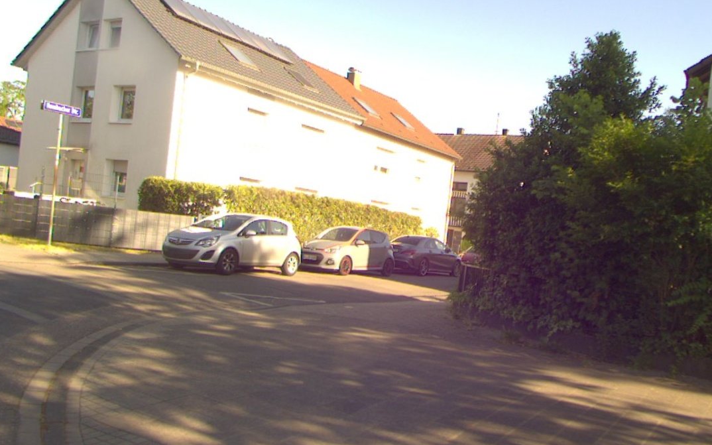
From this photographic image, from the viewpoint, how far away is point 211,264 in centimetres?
1500

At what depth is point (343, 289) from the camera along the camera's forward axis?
52.5 ft

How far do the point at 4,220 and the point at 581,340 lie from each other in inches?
611

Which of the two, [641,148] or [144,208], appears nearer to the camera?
[641,148]

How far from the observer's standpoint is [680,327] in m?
8.00

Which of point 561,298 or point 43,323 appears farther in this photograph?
point 561,298

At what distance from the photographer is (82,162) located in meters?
27.6

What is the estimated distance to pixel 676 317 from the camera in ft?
25.7

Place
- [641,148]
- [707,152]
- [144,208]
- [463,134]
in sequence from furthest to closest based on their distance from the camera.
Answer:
[463,134] → [144,208] → [641,148] → [707,152]

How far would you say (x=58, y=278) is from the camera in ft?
38.4

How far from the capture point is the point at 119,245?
1821 cm

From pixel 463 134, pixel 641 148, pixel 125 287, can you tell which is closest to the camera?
pixel 641 148

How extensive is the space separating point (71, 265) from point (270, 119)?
1478cm

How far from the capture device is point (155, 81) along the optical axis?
25037mm

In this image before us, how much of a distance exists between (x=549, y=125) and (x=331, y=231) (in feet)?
37.6

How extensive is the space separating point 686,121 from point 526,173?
103 inches

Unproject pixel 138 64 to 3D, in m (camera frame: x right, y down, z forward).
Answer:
(-8.16, -5.72, 25.63)

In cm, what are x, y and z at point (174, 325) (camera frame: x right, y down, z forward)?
(-238, 131, 878)

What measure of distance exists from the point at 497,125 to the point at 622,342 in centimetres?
4794

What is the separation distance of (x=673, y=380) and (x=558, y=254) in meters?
2.30

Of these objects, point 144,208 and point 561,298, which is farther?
point 144,208

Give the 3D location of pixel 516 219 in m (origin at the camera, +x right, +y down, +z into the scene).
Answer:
(2.43, -0.04, 9.75)

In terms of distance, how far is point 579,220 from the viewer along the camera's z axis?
8391 millimetres
